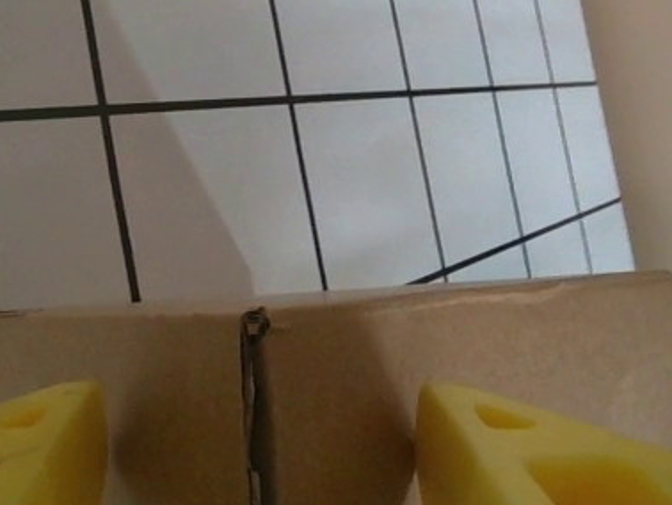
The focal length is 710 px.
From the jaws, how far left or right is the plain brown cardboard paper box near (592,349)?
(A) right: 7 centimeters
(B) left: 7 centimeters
A
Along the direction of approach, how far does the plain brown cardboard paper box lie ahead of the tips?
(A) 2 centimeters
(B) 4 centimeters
B
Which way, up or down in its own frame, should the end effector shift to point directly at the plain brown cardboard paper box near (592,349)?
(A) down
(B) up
A
